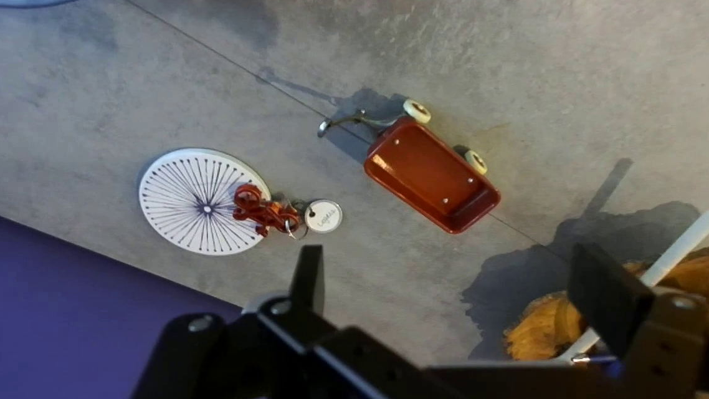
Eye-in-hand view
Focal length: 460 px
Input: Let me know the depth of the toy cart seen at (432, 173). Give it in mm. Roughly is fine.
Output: I'd estimate 333 mm.
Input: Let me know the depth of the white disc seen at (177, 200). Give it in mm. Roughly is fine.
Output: I'd estimate 365 mm.
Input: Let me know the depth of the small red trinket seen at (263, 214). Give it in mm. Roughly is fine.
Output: I'd estimate 364 mm.
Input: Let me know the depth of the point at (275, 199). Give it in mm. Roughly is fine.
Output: I'd estimate 375 mm.
